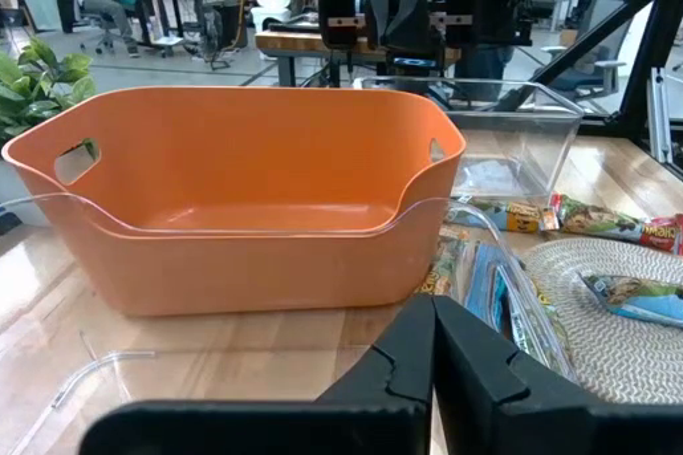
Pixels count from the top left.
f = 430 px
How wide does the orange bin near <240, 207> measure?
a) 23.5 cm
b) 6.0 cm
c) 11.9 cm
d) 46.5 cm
a
